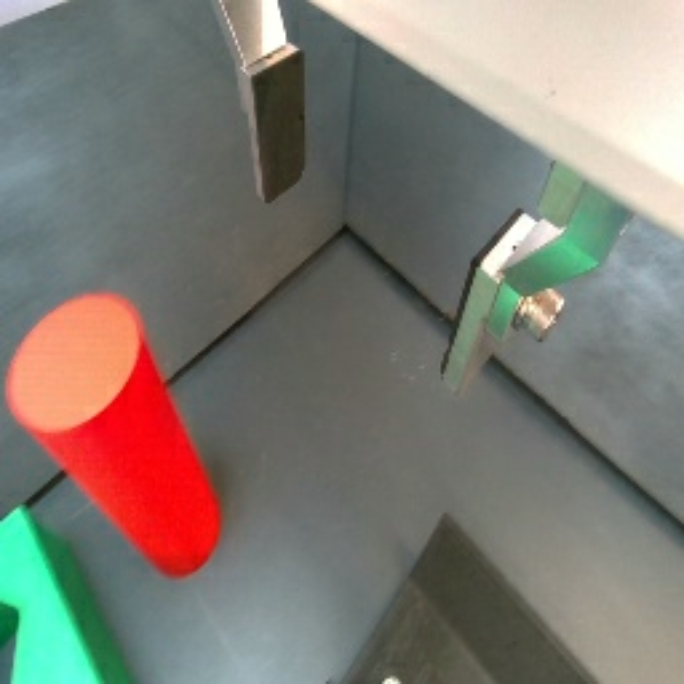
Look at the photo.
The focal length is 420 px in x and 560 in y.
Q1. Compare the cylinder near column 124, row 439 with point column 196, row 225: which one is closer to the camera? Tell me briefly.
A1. That's the cylinder near column 124, row 439.

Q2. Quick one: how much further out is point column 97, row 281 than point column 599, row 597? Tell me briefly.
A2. Something like 4.1 cm.

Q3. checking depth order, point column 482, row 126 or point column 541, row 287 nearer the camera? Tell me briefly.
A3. Pretty sure it's point column 541, row 287.

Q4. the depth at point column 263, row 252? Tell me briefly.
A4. I'd estimate 37.1 cm.

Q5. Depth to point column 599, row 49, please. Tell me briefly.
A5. Estimated at 6.0 cm.

